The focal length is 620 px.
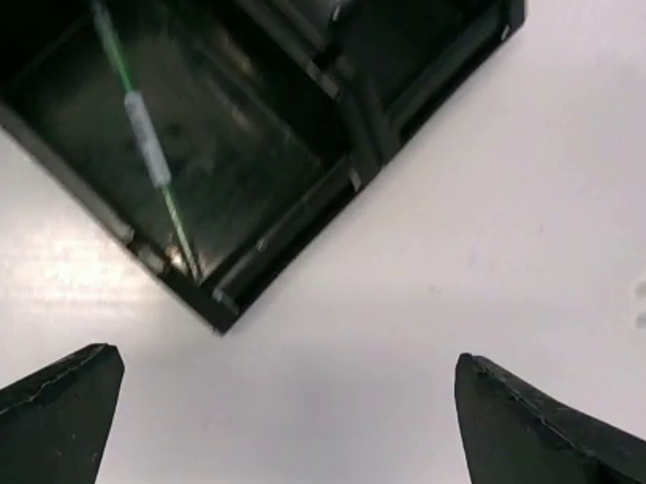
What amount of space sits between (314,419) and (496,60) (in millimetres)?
237

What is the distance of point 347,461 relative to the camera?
342mm

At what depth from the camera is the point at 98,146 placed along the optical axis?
1.074 feet

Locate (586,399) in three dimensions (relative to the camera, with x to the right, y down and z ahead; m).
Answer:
(0.160, 0.096, 0.374)

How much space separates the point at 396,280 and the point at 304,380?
77 mm

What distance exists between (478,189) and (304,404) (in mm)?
161

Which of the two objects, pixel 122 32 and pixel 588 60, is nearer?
pixel 122 32

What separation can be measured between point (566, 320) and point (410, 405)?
110 millimetres

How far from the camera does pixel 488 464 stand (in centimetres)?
11.9

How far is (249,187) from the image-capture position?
1.124 ft

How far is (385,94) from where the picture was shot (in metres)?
0.36

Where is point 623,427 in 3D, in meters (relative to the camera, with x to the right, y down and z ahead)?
(0.185, 0.115, 0.377)

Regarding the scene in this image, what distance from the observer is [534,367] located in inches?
14.52

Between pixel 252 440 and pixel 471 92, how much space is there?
23.7 centimetres

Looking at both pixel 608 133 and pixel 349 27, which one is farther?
pixel 608 133

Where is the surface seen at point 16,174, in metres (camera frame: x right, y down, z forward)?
(-0.159, -0.035, 0.322)

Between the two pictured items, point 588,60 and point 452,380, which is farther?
point 588,60

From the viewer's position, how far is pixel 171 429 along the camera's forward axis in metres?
0.33

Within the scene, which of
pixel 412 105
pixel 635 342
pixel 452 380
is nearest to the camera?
pixel 412 105

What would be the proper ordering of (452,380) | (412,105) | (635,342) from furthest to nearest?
(635,342) → (452,380) → (412,105)

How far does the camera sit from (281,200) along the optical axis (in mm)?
345

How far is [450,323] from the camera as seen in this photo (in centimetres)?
36.1

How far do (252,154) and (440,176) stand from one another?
0.11 meters
